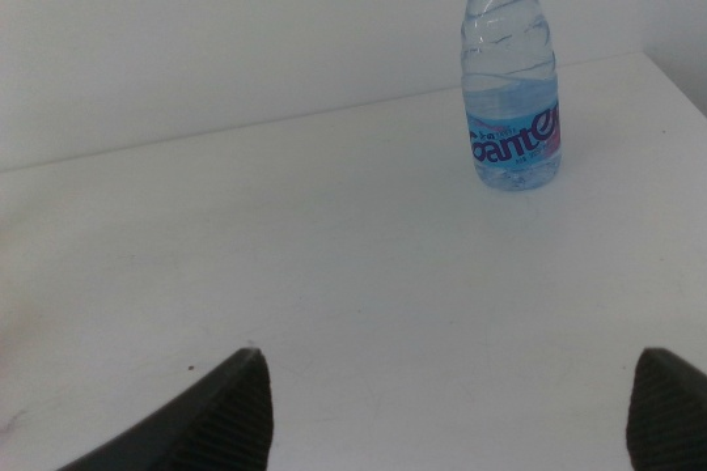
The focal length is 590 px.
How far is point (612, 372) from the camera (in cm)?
29.2
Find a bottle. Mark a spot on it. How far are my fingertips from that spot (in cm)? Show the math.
Where the fingertips would meet: at (452, 392), depth ≈ 11.9 cm
Bottle: at (511, 83), depth ≈ 38.1 cm
Forward = object depth - fingertip depth = 38.1 - 11.9 = 26.2 cm
Right of the fingertips ≈ 5.2 cm
Down from the fingertips ≈ -12.9 cm
Total distance = √(forward² + right² + down²) = √(26.2² + 5.2² + (-12.9)²) = 29.7 cm
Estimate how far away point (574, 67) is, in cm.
59.9
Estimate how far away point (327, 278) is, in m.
0.395
